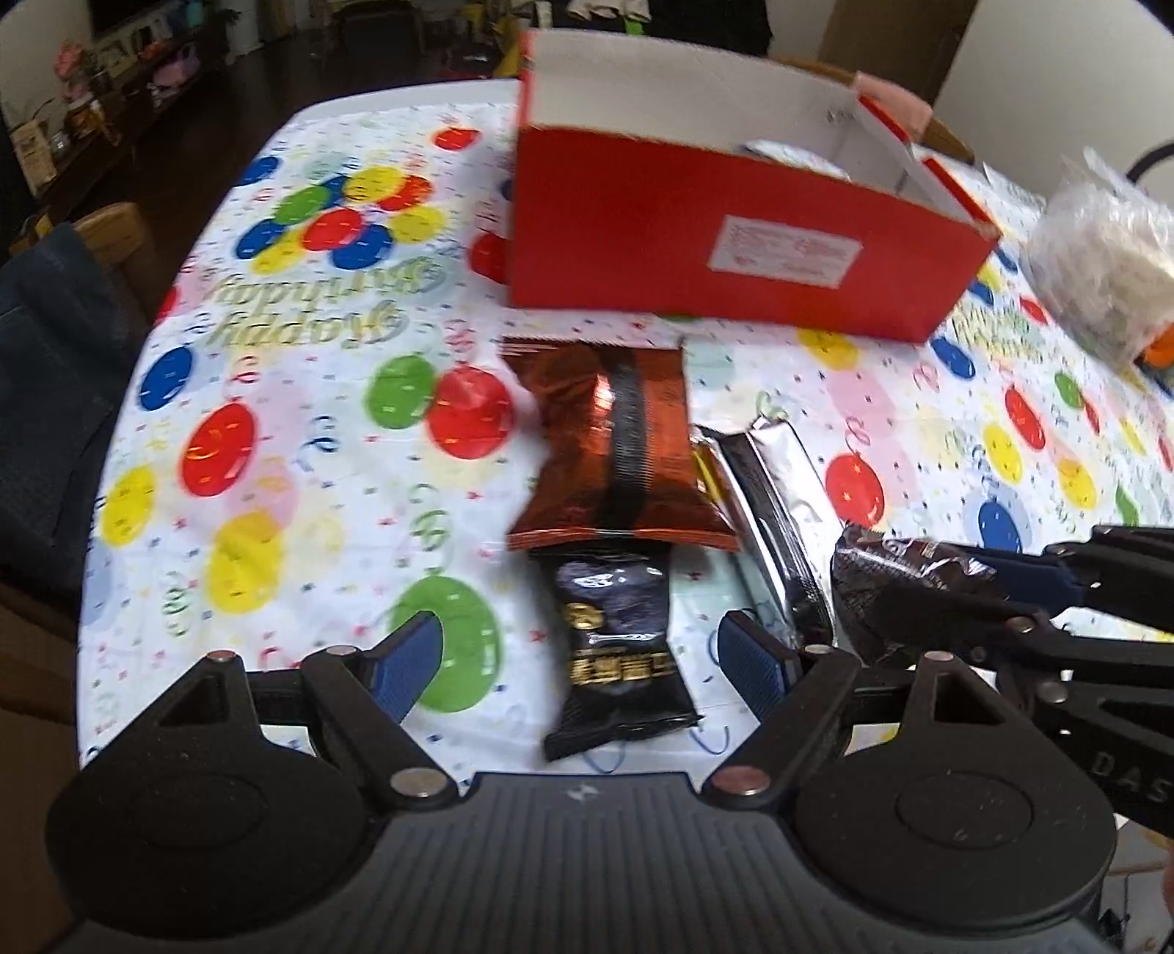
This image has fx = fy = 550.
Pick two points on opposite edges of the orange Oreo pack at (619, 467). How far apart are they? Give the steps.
True size ≈ 7.2 cm
Endpoints: (619, 347), (619, 537)
Size in the image = 537 - 347 = 190 px
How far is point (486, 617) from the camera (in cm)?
20.2
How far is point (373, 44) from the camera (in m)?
2.446
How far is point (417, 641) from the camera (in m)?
0.124
